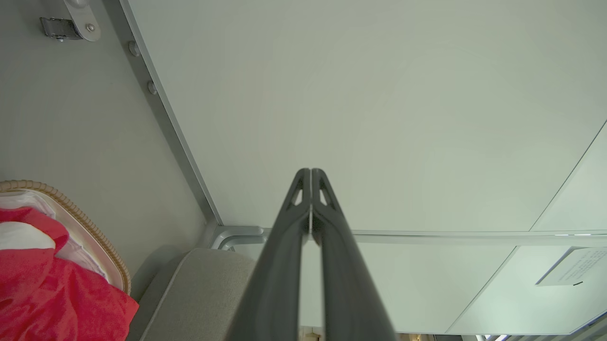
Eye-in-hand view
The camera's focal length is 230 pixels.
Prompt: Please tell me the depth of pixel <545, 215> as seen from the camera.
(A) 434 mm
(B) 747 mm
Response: B

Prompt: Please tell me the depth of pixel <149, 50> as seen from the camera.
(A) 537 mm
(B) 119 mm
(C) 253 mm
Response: A

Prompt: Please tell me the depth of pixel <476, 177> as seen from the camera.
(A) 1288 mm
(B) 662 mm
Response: B

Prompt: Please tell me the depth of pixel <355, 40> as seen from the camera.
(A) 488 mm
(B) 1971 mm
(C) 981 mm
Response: A

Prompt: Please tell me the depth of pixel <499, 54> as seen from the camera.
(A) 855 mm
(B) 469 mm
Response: B

